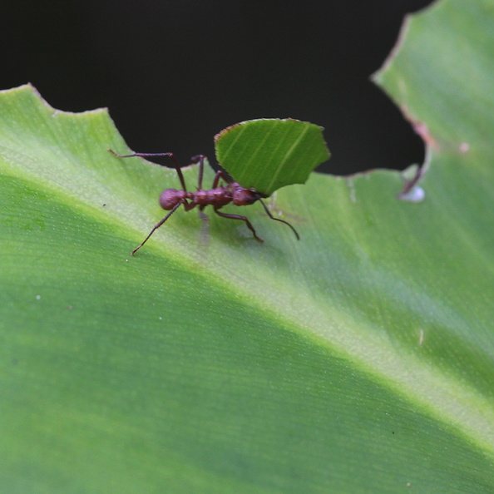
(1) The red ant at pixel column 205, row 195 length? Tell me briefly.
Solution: Looks like 1.7 centimetres.
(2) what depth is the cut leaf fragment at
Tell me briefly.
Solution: Close to 6.0 centimetres.
